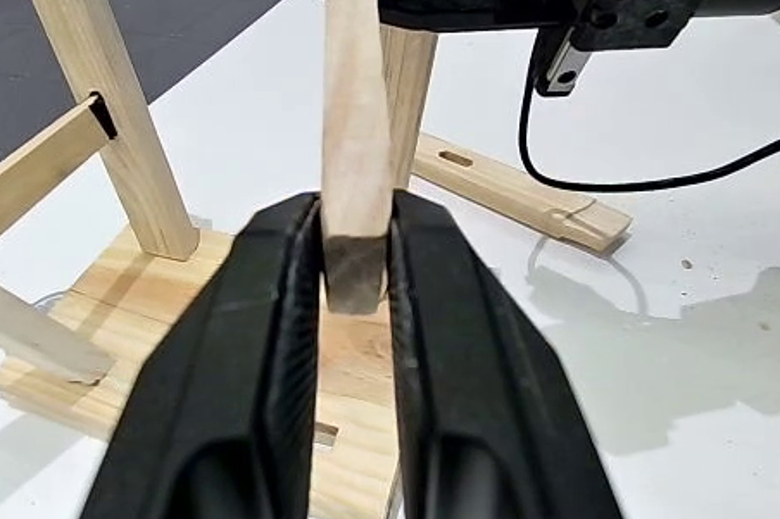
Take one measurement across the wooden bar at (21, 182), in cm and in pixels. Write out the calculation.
Actual size ~ 2.5 cm
Edge pixels: (4, 160), (37, 202)
Apparent size = sqrt((37 - 4)**2 + (202 - 160)**2) = 53 px
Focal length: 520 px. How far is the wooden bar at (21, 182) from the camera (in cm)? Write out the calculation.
Depth = focal length * actual size / apparent size = 520 * 2.5 / 53 = 24.5 cm
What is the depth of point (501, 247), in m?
0.380
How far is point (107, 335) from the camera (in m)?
0.327
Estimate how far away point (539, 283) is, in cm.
35.1
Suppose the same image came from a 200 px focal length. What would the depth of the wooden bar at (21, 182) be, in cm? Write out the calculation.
Depth = focal length * actual size / apparent size = 200 * 2.5 / 53 = 9.4 cm
